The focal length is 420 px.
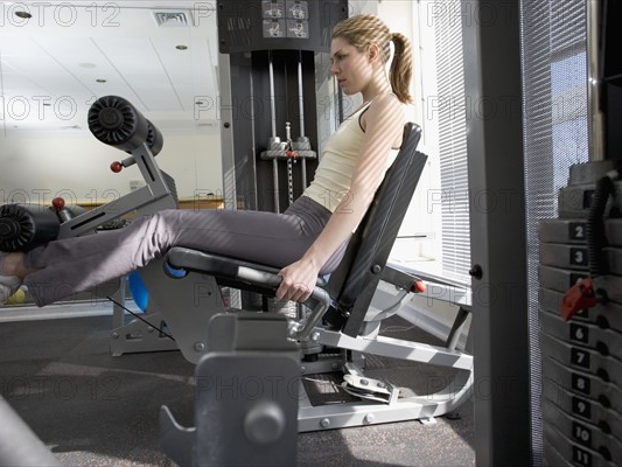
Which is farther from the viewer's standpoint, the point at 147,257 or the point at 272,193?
the point at 272,193

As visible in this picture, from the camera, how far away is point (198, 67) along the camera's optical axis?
4.13 meters

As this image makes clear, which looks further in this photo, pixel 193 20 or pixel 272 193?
pixel 193 20

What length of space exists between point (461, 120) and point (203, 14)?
2.60 m

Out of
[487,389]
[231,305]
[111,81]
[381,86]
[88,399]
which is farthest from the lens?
[111,81]

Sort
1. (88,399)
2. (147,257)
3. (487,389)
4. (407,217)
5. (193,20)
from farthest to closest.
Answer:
(193,20), (407,217), (88,399), (147,257), (487,389)

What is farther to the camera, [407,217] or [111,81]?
[111,81]

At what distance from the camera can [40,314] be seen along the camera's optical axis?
3257mm

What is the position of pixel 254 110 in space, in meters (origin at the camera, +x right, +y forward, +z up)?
(-0.27, 2.03, 0.59)

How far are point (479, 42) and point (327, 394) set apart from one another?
1.38 meters

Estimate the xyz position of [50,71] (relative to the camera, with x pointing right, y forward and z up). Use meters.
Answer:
(-2.52, 4.09, 1.56)

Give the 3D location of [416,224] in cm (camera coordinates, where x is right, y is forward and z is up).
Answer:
(71, 288, 6)

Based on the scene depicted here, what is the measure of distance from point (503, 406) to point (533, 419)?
3.5 inches

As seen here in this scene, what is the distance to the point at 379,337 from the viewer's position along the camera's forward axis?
1465mm

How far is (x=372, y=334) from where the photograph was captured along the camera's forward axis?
149cm

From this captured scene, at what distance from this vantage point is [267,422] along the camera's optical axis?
0.40 metres

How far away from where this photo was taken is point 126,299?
3.27m

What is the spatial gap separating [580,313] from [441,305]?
6.61 feet

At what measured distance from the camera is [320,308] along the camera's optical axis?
119 cm

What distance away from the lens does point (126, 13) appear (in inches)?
135

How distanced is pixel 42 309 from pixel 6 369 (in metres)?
1.30

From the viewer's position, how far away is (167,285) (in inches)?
48.3

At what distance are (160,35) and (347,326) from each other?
135 inches
